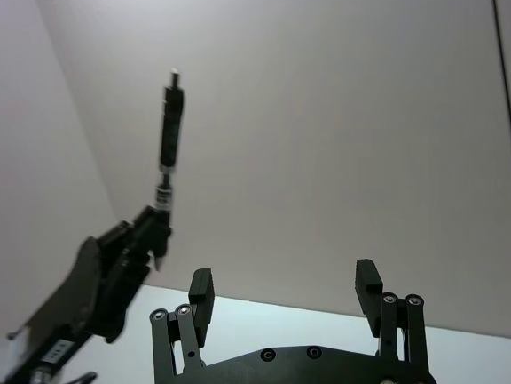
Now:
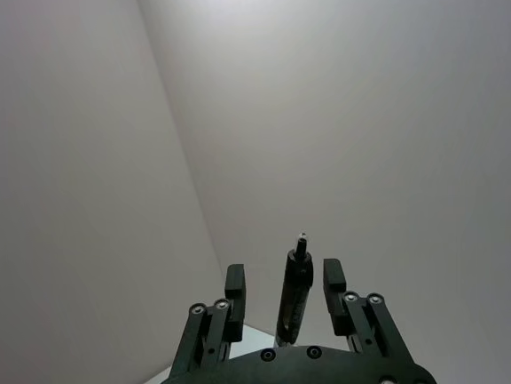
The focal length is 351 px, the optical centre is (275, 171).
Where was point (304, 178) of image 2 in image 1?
[202, 124]
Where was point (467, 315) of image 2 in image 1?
[337, 228]
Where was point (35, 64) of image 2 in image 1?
out of view
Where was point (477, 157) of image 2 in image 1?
[340, 91]
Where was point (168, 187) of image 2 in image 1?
[59, 144]
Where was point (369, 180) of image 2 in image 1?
[258, 119]
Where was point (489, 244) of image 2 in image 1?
[351, 164]
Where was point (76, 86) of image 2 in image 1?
out of view
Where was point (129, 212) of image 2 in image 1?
[14, 168]
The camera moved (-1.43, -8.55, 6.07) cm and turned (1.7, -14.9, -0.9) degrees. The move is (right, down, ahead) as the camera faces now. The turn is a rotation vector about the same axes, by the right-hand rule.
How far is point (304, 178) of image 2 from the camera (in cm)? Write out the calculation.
Match in image 1: (202, 124)
Lens distortion: small
With the camera's turn undone = (202, 124) rotated by (-1.7, 14.9, 0.9) degrees = (295, 135)
Shift in y = 135 - 178 = -43 px
Pixels from centre = 135 - 171 = -36 px
Depth = (focal length × move down - pixels from centre × move ahead) / shift = (351 × (-8.55) - (-36) × 6.07) / (-43) = (-3001.05 - (-218.52)) / (-43) = -2782.53 / (-43) = 64.7 cm
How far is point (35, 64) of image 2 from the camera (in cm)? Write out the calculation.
Match in image 1: out of view, so can't triangulate
Depth ≈ 71.9 cm
